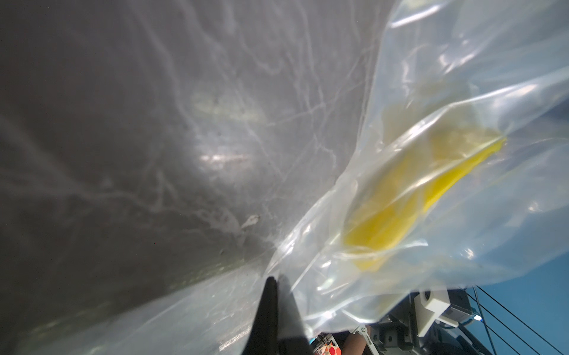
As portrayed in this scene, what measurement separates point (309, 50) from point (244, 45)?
0.058 ft

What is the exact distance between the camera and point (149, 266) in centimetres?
6.1

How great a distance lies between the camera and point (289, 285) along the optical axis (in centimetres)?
8.9

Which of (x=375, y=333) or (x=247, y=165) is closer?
(x=247, y=165)

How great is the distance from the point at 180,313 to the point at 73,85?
0.092 meters

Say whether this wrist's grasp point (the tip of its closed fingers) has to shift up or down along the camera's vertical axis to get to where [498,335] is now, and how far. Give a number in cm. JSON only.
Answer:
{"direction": "down", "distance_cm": 37.1}

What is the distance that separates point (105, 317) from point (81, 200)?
0.046m

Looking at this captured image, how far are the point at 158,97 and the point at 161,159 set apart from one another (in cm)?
1.3

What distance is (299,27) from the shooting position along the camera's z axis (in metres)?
0.045

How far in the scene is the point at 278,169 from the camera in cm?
7.1

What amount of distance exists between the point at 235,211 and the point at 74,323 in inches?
2.08

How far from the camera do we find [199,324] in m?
0.105

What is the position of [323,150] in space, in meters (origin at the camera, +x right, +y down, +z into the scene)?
(0.018, -0.009, 0.079)

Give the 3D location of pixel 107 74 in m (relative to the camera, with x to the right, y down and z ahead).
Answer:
(-0.028, -0.015, 0.032)

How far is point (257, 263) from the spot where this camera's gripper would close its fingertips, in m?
0.016

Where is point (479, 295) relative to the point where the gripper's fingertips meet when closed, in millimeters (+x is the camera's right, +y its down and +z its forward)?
(590, 282, 488)

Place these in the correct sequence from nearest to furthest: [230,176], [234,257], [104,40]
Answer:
[104,40] < [230,176] < [234,257]

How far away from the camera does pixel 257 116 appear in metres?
0.053

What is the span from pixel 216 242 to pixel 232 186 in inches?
0.97

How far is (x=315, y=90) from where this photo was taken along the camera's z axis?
59 millimetres

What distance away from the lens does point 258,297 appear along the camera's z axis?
134mm

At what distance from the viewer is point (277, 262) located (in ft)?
0.381

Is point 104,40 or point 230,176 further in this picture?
point 230,176

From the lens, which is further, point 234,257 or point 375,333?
point 375,333

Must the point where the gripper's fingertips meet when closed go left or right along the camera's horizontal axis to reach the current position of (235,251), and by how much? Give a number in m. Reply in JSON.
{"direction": "left", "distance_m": 0.019}

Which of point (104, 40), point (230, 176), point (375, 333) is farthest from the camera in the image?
point (375, 333)

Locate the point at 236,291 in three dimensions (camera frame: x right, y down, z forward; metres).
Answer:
(-0.023, 0.061, 0.111)
